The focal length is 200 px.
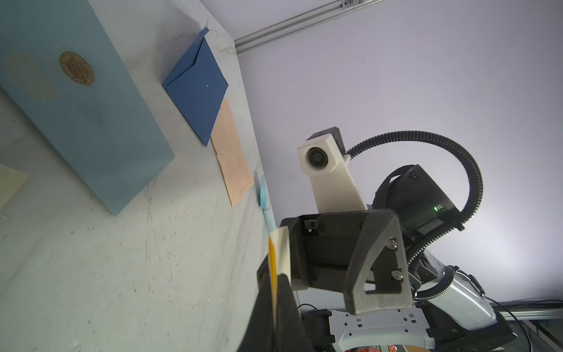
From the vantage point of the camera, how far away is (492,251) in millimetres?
652

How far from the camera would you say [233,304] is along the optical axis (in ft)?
1.142

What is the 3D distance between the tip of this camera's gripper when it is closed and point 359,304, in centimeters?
5.3

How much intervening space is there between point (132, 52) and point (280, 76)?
1.666 feet

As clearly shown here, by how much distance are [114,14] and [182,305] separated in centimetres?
32.4

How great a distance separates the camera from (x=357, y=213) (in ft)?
0.586

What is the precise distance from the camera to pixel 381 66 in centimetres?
61.9

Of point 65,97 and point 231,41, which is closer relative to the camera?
point 65,97

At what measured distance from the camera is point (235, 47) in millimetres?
663

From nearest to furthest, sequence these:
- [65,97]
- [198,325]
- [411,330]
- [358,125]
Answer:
[65,97]
[198,325]
[411,330]
[358,125]

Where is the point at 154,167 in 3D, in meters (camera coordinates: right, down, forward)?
(-0.146, -0.007, 0.236)

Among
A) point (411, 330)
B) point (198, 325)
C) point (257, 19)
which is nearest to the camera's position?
point (198, 325)

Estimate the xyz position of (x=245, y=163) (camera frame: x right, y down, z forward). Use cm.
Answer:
(-8.3, -2.5, 52.1)

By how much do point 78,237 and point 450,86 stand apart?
862 mm

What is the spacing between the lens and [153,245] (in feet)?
0.709

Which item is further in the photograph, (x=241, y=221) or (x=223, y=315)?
(x=241, y=221)

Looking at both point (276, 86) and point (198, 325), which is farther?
point (276, 86)

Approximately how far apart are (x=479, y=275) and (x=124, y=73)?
1.062 meters

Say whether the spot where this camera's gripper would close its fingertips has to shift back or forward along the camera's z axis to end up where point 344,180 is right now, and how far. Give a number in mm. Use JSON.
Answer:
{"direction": "forward", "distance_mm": 96}

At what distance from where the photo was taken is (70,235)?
14.8 cm

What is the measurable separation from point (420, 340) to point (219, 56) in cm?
71.2

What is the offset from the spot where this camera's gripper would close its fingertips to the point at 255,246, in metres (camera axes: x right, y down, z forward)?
(-0.053, 0.119, 0.396)

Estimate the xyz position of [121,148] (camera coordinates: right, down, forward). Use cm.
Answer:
(-15.7, -2.4, 20.0)

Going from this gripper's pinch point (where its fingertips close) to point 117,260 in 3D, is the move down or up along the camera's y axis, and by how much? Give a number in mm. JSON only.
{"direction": "down", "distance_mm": 23}

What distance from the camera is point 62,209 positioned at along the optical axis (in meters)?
0.147

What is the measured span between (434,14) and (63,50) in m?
0.826

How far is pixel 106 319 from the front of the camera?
161mm
